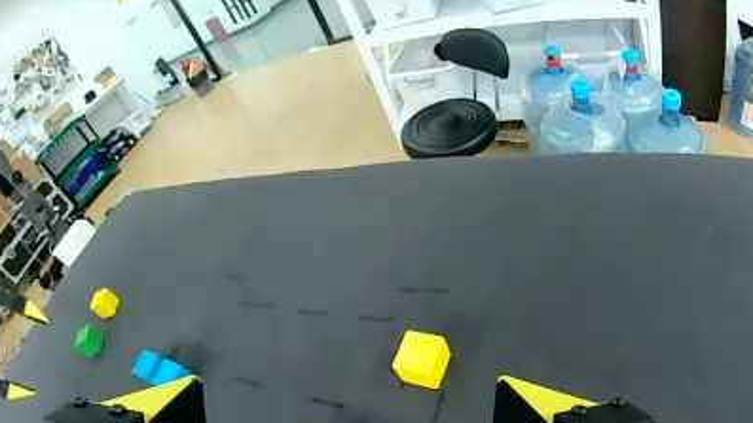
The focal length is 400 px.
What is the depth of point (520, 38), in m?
1.42
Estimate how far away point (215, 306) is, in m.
0.44
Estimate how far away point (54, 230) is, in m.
2.16
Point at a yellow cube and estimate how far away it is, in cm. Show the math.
Position in the image: (423, 355)
Edges: (413, 384), (431, 334)
Apparent span = √((431 − 413)² + (384 − 334)²) = 53 px
Real span ≈ 3.9 cm
Depth = focal length × real span / apparent span = 400 × 3.9 / 53 = 29.4 cm
